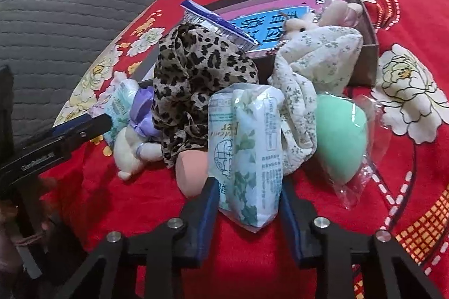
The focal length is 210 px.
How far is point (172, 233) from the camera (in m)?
0.068
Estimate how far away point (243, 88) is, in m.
0.112
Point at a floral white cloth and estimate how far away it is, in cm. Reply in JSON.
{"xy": [313, 61], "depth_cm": 11.0}
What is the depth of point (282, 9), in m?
0.281
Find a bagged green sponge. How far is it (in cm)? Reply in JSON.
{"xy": [340, 136], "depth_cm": 10.8}
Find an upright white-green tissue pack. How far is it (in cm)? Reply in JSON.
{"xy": [245, 143], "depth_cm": 10.1}
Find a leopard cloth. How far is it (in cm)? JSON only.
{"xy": [197, 75], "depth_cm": 12.5}
